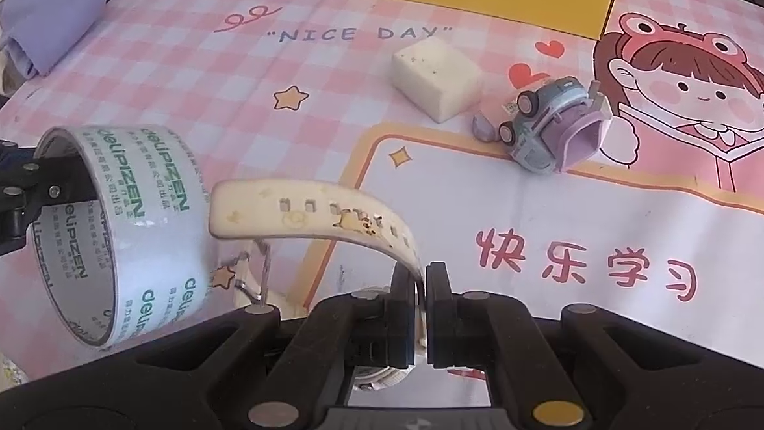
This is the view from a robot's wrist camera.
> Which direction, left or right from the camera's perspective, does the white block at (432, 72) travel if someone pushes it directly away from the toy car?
Left.
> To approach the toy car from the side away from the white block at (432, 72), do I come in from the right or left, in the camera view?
Right.
